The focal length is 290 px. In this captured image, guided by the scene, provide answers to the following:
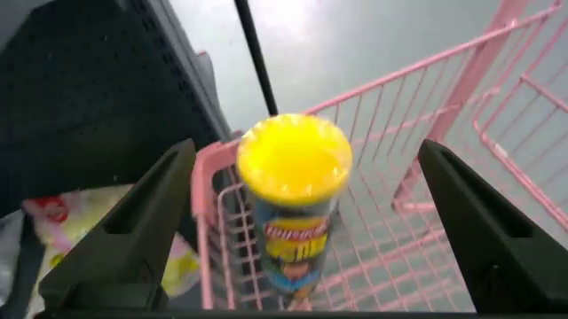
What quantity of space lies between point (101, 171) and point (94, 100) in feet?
0.547

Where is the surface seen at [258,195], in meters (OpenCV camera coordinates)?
(-0.013, 0.020, 0.161)

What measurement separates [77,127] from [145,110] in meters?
0.109

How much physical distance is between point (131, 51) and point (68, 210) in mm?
215

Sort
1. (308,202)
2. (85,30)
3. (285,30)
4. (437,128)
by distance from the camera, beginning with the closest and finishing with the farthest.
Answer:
(308,202), (85,30), (437,128), (285,30)

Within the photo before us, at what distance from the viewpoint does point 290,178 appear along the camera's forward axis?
0.159 m

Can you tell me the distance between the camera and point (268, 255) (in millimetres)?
232

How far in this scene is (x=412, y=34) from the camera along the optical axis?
67.14 inches

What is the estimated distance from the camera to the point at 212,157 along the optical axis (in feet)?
1.005

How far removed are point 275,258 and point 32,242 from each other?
555 millimetres

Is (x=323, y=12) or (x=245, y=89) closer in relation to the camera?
(x=245, y=89)

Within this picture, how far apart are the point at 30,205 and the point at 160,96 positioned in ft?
0.705

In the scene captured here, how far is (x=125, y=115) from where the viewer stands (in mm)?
460

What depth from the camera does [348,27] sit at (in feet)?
5.922

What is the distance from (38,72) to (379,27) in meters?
1.809

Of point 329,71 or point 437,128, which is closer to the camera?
point 437,128

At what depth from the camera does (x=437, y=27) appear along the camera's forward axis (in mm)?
1707

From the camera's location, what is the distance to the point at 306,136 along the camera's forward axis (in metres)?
0.178

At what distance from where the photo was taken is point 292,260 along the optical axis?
223 mm

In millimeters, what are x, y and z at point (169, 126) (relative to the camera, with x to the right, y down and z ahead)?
(-192, -58, 497)

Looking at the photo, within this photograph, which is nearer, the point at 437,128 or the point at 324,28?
the point at 437,128

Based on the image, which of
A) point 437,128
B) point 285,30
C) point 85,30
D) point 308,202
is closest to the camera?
point 308,202

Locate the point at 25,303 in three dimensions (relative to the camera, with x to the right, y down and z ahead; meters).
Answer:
(-0.410, 0.230, 0.468)
